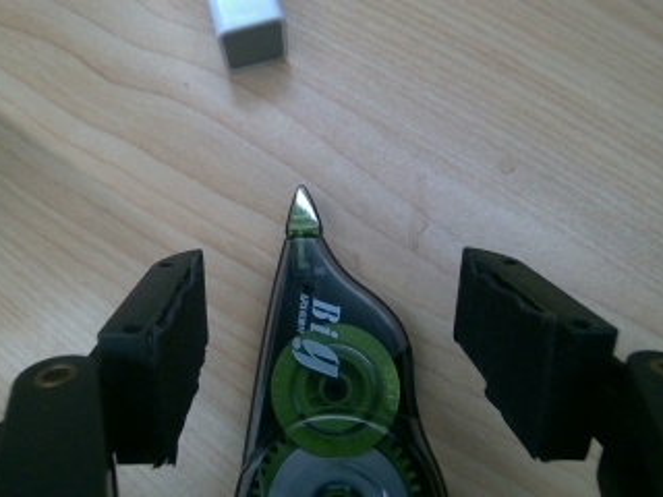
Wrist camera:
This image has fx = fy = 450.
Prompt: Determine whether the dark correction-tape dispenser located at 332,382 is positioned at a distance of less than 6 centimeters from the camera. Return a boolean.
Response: False

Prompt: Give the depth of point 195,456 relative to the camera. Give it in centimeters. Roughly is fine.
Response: About 12 centimeters.

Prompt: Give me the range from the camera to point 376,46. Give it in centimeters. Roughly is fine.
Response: About 14 centimeters.

